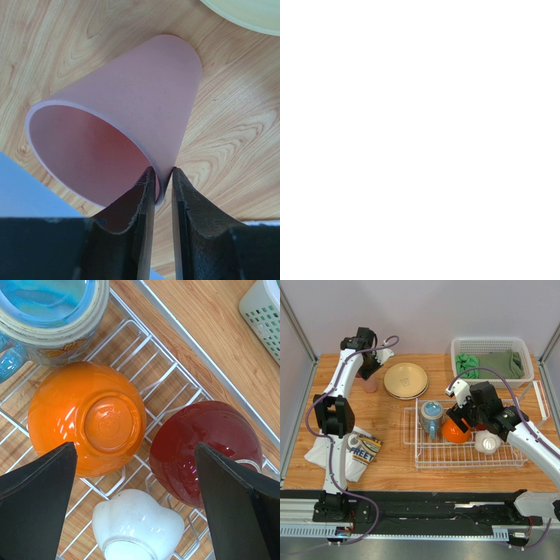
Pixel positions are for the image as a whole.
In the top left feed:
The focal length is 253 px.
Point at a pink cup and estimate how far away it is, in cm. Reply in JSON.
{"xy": [112, 116], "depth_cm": 11.3}
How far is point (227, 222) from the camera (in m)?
0.073
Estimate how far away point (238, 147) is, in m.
0.260
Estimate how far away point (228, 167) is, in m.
0.277
